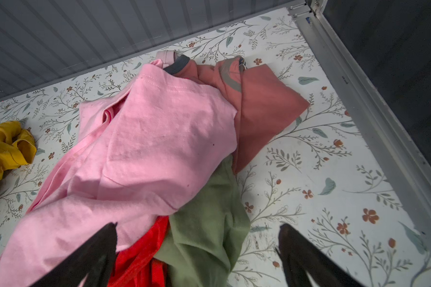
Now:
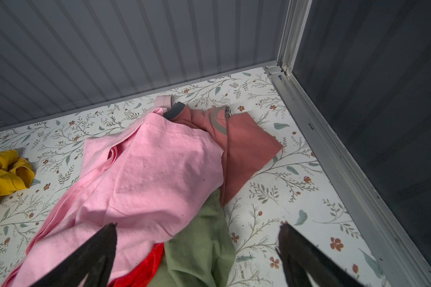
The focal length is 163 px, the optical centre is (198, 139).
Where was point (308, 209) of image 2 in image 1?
[337, 177]
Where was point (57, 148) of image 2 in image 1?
[57, 116]
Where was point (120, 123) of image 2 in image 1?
[119, 86]
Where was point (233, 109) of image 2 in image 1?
[248, 62]
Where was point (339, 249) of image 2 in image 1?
[373, 221]
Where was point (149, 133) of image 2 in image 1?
[145, 90]
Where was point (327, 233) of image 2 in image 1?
[359, 204]
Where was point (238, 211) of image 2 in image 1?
[253, 179]
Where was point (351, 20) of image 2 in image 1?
out of view
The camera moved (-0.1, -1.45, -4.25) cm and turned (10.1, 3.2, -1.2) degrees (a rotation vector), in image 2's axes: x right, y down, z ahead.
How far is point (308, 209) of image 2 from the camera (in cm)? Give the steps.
In image 1: (337, 177)
Lens distortion: small
Corrected for the turn = (337, 177) rotated by (-10.1, -3.2, 1.2) degrees = (328, 209)
Parallax in x = 328 − 308 = 20 px
Pixels from centre = 328 − 198 = 130 px
Depth = (focal length × move right − pixels from centre × move ahead) ÷ parallax = (163 × (-0.1) − 130 × (-4.25)) ÷ 20 = (-16.3 − (-552.5)) ÷ 20 = 536.2 ÷ 20 = 26.8 cm
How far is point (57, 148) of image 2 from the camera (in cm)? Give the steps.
In image 1: (57, 116)
Lens distortion: small
Corrected for the turn = (57, 116) rotated by (-10.1, -3.2, 1.2) degrees = (42, 141)
Parallax in x = 42 − 57 = -15 px
Pixels from centre = 42 − 198 = -156 px
Depth = (focal length × move right − pixels from centre × move ahead) ÷ parallax = (163 × (-0.1) − (-156) × (-4.25)) ÷ (-15) = (-16.3 − 663) ÷ (-15) = -679.3 ÷ (-15) = 45.3 cm
